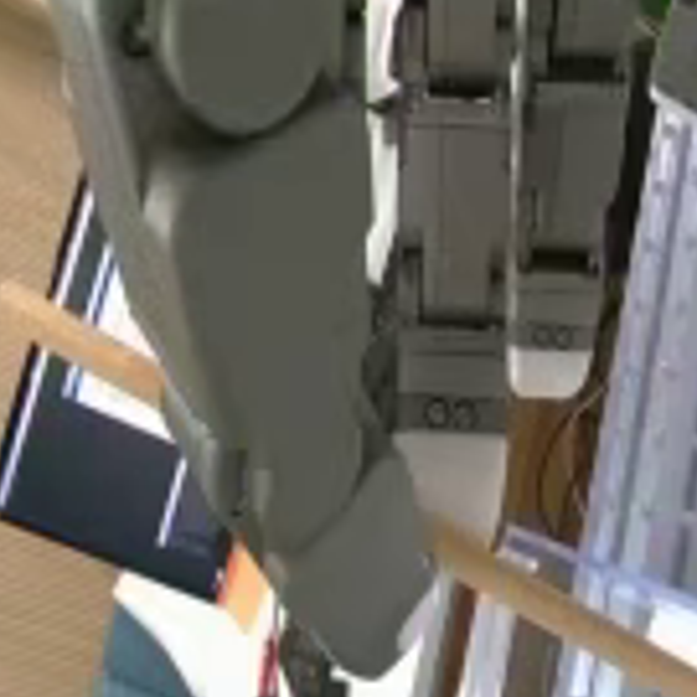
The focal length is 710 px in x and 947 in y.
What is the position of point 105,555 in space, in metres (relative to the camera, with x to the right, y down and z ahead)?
(-0.306, 0.196, 0.958)

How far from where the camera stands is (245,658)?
113.4 cm

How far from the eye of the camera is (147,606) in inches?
86.74

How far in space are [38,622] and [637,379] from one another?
2505mm

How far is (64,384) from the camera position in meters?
0.95

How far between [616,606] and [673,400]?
0.244 ft

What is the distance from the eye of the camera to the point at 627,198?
90.0cm

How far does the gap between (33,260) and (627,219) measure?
2.12 metres

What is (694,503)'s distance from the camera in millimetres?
291

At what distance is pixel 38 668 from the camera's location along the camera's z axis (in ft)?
8.10

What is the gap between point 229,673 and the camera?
120.0cm

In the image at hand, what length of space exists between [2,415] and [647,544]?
2.48 metres

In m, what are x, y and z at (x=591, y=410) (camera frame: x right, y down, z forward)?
(0.552, 0.106, 1.580)

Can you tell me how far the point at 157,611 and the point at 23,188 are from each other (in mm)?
1162

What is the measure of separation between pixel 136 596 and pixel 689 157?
7.055ft

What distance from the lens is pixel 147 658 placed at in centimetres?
232.7

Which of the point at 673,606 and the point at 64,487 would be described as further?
the point at 64,487

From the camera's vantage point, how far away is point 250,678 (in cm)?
108.4

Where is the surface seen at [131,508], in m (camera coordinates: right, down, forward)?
(-0.276, 0.153, 0.961)
